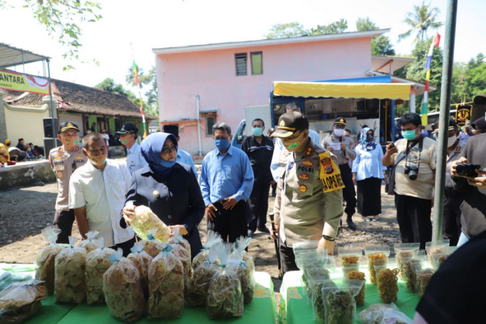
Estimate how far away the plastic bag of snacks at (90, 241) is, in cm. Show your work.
Edges: (77, 245), (98, 234)
True size ~ 14.4 cm
Apparent size = sqrt((98 - 77)**2 + (245 - 234)**2) = 24 px
Focal length ~ 310 px
Distance = focal length * true size / apparent size = 310 * 14.4 / 24 = 186.0 cm
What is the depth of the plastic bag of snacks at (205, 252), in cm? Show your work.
Edges: (214, 232), (194, 269)
True size ~ 24.4 cm
Apparent size = sqrt((214 - 194)**2 + (269 - 232)**2) = 42 px
Distance = focal length * true size / apparent size = 310 * 24.4 / 42 = 180.1 cm
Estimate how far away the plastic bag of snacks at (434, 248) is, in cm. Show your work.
Edges: (425, 247), (449, 247)
True size ~ 14.5 cm
Apparent size = 449 - 425 = 24 px
Distance = focal length * true size / apparent size = 310 * 14.5 / 24 = 187.3 cm
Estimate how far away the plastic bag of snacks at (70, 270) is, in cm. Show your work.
Edges: (71, 237), (69, 303)
True size ~ 35.4 cm
Apparent size = sqrt((71 - 69)**2 + (303 - 237)**2) = 66 px
Distance = focal length * true size / apparent size = 310 * 35.4 / 66 = 166.3 cm
